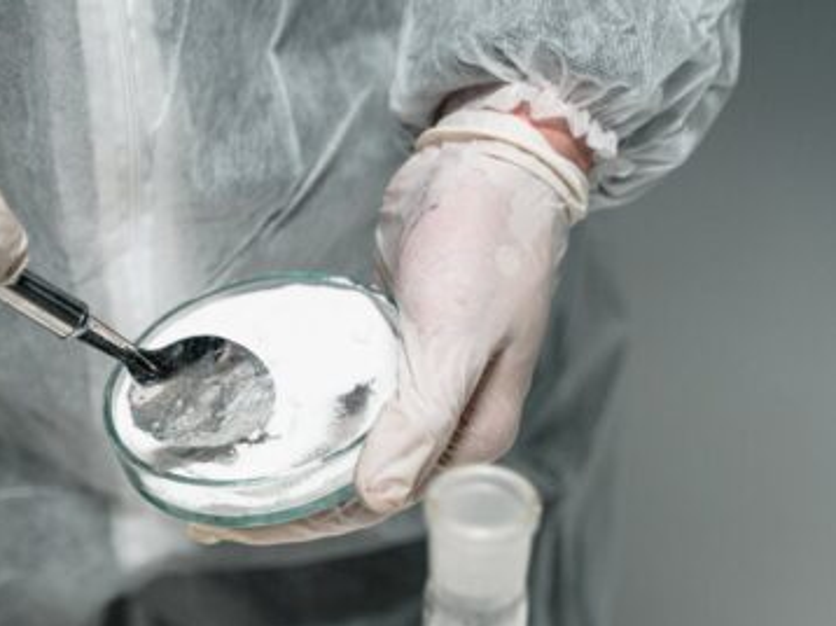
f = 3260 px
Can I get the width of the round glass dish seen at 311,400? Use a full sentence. Measured across, the round glass dish seen at 311,400 comes to 10.8 centimeters.
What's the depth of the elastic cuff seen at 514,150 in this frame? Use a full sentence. From the viewpoint of this photo, the elastic cuff seen at 514,150 is 118.0 centimeters away.
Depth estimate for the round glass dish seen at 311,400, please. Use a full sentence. The distance between the lens and the round glass dish seen at 311,400 is 114.2 centimeters.
